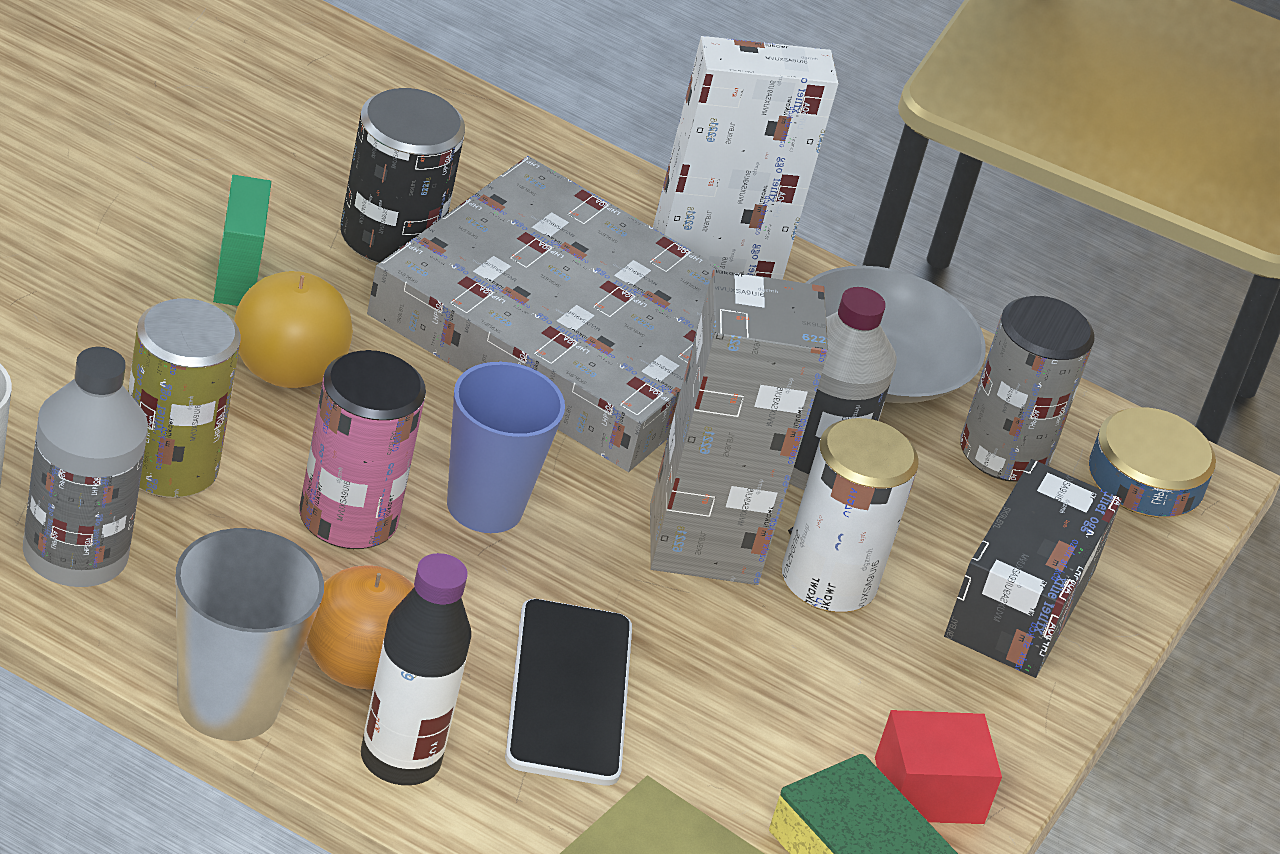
Q1. At what distance from the camera does point (870, 651) appear?
A1. 2.47 m

Q2. Check whether the distance from the camera to the block at (941, 764) is below 4 m. Answer yes or no.
A2. yes

Q3. In terms of distance to the camera, which is greater: point (1161, 692) or the phone at (569, 692)?
A3. point (1161, 692)

